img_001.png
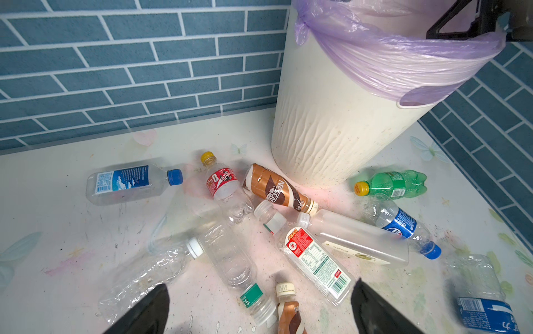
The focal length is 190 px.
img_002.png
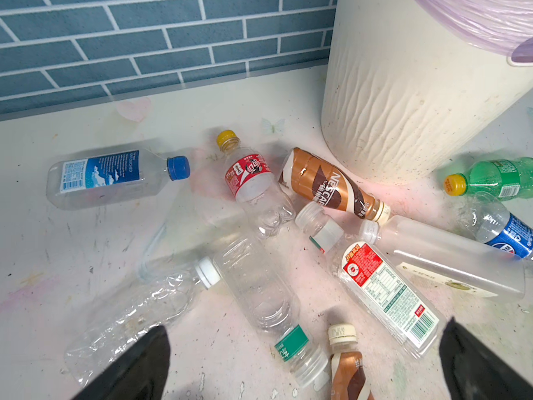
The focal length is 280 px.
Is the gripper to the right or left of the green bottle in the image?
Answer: left
